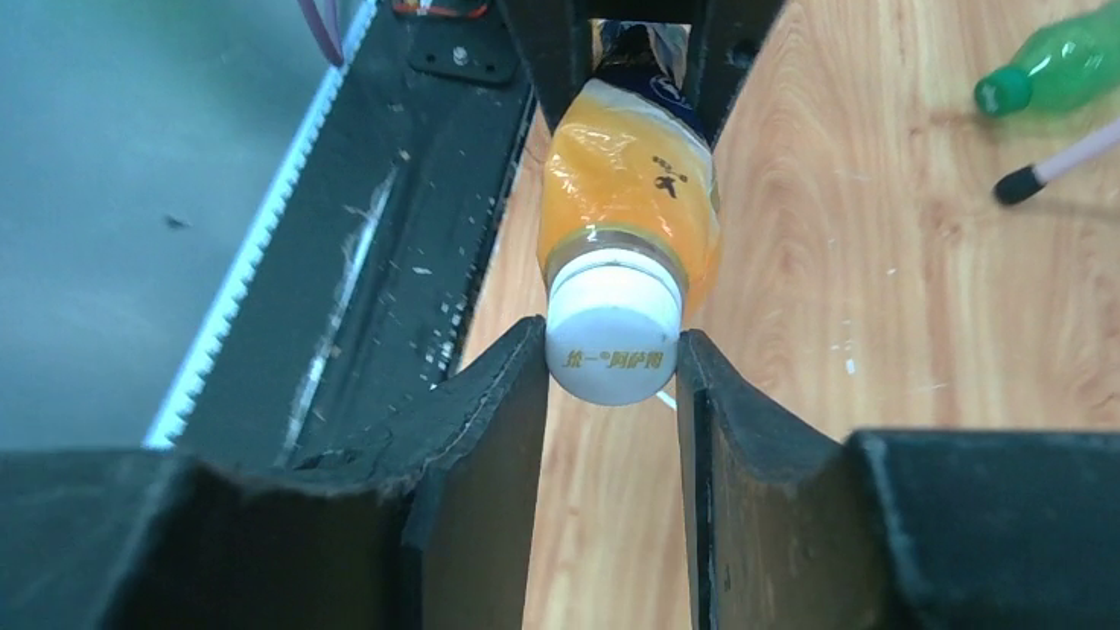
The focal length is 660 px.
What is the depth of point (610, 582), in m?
0.305
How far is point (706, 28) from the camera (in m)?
0.164
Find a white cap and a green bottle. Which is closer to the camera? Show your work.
White cap: pixel (615, 294), depth ≈ 13.4 cm
Green bottle: pixel (1113, 44), depth ≈ 42.9 cm
Comparison: 13.4 < 42.9
Answer: white cap
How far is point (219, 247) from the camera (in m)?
0.361
